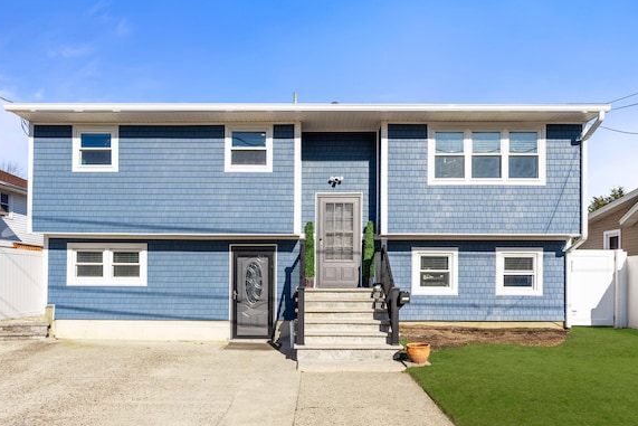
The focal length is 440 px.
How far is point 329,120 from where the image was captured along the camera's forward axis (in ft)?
34.3

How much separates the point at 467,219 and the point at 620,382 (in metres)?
4.54

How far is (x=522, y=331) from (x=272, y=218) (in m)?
6.38

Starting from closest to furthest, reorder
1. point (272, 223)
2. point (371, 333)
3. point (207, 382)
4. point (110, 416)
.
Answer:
1. point (110, 416)
2. point (207, 382)
3. point (371, 333)
4. point (272, 223)

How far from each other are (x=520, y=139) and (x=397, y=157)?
9.65ft

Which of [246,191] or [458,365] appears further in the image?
[246,191]

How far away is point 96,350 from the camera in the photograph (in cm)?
943

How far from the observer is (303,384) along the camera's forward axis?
6985mm

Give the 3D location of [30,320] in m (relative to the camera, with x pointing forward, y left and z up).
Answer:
(11.19, 7.45, -2.77)

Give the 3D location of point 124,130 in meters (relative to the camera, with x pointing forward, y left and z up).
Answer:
(10.45, 4.64, 1.97)

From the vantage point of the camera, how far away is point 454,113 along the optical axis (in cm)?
1010

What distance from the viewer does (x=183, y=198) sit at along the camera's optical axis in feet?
34.0

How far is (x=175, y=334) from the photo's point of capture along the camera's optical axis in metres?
10.5

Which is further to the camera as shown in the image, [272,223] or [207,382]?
[272,223]

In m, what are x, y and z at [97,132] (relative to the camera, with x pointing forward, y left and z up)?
(10.48, 5.31, 1.93)

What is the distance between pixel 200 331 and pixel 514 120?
893 centimetres

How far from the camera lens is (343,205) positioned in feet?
36.5

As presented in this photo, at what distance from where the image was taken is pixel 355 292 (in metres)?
9.90

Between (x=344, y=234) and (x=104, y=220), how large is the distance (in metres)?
5.76

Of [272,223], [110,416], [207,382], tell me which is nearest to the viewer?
[110,416]

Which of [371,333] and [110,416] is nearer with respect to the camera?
[110,416]

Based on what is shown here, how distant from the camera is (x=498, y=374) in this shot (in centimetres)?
716

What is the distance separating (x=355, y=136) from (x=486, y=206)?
3.56 m
